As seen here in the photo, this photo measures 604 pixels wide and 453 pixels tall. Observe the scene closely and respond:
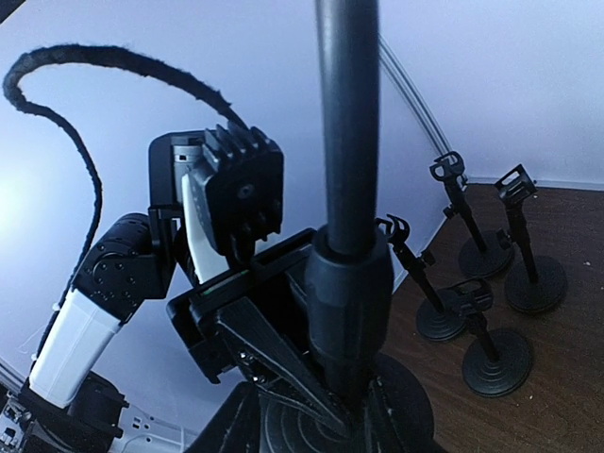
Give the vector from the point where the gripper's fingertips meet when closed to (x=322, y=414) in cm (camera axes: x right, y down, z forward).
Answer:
(0.5, 2.6, 2.8)

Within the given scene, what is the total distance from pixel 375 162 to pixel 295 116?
0.552 metres

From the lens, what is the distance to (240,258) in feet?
0.521

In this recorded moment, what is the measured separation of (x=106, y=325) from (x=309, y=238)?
7.21 inches

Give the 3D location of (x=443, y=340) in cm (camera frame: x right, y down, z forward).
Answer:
(23.1, 19.6, 48.6)

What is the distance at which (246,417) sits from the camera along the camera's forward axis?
76 mm

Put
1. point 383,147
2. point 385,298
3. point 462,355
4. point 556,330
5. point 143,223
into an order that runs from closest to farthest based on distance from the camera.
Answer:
point 385,298, point 143,223, point 556,330, point 462,355, point 383,147

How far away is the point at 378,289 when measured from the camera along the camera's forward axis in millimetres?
78

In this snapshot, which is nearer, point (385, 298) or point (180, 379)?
point (385, 298)

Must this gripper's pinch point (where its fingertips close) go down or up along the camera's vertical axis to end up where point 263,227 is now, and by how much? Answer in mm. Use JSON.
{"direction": "up", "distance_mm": 53}

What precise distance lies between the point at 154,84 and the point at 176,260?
0.373m

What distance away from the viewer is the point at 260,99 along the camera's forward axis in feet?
1.792

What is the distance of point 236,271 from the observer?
16.6 cm

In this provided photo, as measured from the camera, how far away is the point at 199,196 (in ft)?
0.377

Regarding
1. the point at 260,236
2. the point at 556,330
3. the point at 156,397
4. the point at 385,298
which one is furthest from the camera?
the point at 156,397

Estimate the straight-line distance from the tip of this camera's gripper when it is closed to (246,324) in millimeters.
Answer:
55

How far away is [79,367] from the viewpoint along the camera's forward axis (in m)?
0.232

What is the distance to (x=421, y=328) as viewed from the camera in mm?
530

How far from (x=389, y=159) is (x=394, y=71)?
0.676 ft

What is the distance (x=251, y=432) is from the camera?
8.1cm

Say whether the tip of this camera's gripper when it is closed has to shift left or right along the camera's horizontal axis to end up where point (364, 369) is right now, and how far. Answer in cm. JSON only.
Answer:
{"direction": "right", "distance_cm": 1.9}

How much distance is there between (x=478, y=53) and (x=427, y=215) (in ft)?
1.312

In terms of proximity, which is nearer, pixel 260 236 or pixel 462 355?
pixel 260 236

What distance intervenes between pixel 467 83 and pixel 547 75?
181 millimetres

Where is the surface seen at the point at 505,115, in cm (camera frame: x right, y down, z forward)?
(40.9, -22.4, 54.6)

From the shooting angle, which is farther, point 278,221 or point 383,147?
point 383,147

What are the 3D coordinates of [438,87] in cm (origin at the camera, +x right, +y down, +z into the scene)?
(29.2, -30.4, 62.6)
